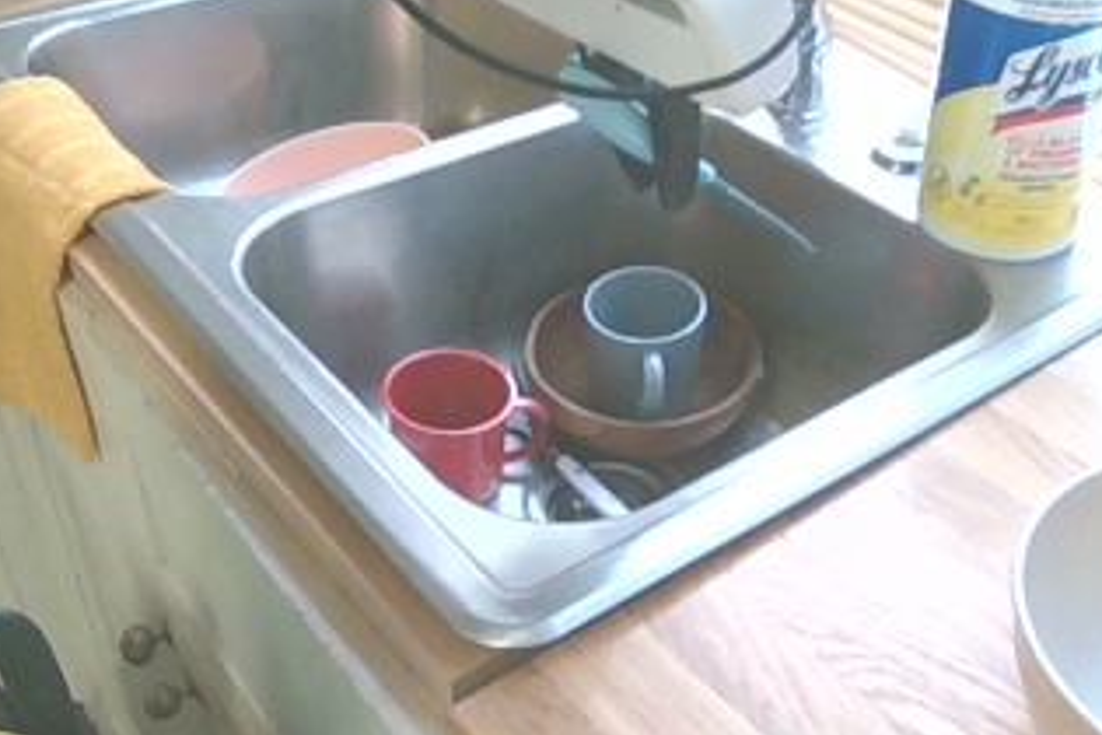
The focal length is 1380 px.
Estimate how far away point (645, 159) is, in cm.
72.1
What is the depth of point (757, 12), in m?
0.568
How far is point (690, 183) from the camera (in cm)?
71.1
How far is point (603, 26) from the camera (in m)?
0.645
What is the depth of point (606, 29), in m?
0.644
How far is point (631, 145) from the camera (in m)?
0.711
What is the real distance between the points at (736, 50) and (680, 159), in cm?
12.6
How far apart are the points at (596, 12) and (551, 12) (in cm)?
4.4
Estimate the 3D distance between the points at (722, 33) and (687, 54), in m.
0.038
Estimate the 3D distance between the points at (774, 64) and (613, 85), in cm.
12.3
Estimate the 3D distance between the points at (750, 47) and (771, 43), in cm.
1.2
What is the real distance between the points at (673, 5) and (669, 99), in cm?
7.3
